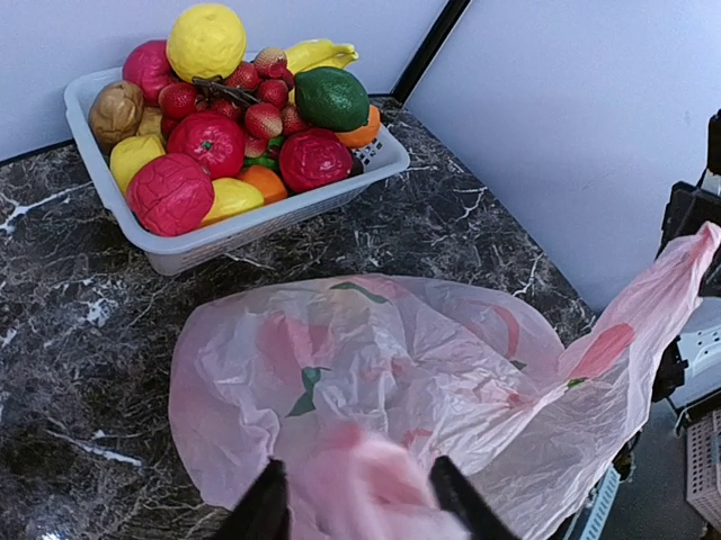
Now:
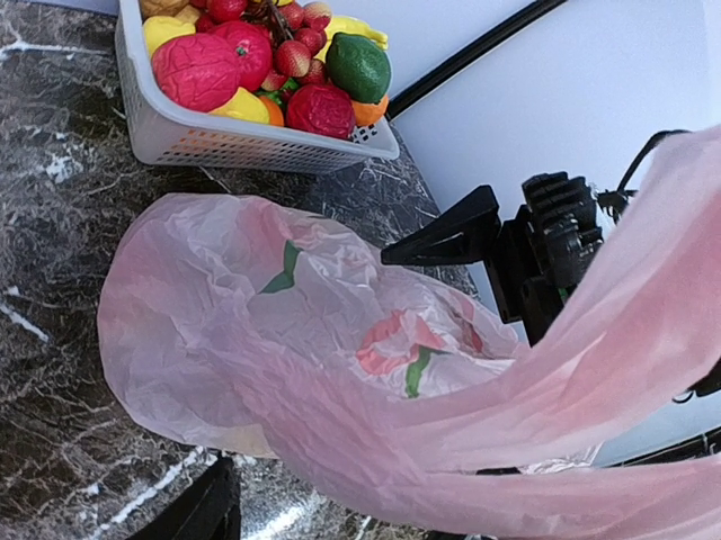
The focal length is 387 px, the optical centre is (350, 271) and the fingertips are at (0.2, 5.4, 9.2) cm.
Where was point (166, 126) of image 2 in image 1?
[165, 258]
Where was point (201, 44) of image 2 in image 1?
[159, 174]
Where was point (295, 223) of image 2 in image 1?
[314, 322]
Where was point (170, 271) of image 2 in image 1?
[211, 404]
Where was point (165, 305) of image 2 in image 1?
[214, 435]
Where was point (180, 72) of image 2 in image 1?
[153, 210]
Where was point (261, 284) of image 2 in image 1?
[288, 407]
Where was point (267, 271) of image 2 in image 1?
[291, 393]
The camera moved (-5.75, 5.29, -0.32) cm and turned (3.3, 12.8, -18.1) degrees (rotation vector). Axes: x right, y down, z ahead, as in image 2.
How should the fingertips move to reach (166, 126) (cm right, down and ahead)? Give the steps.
Same point in image 1: (165, 258)
Lens distortion: too large to triangulate
Depth by eye ≈ 24.9 cm
Right of the camera ≈ -13.6 cm
Down from the camera ≈ -10.7 cm
From the fingertips = (right, down, depth) − fingertips = (-13.6, -10.7, 24.9) − (0.2, 5.4, 9.2) = (-13.8, -16.1, 15.7) cm
Between the fingers? no
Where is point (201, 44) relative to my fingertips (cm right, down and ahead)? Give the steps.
Same point in image 1: (159, 174)
Lens distortion: too large to triangulate
Depth by eye ≈ 22.1 cm
Right of the camera ≈ -10.3 cm
Down from the camera ≈ -15.6 cm
From the fingertips = (right, down, depth) − fingertips = (-10.3, -15.6, 22.1) − (0.2, 5.4, 9.2) = (-10.5, -21.0, 12.9) cm
Between the fingers? no
